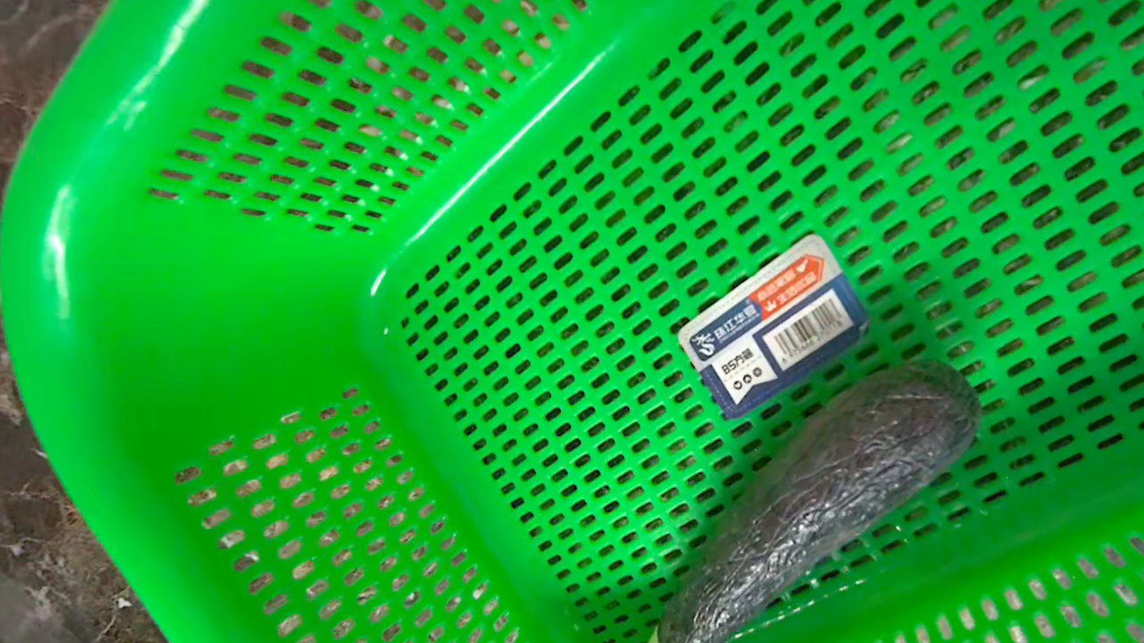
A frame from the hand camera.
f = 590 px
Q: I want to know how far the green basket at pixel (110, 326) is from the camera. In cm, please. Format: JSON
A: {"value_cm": 15.9}
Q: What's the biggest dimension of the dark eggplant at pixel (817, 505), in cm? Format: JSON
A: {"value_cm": 12.5}
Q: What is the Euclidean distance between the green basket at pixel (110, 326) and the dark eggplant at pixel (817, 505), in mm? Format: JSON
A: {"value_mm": 201}
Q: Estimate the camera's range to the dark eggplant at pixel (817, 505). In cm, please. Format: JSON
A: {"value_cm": 17.5}
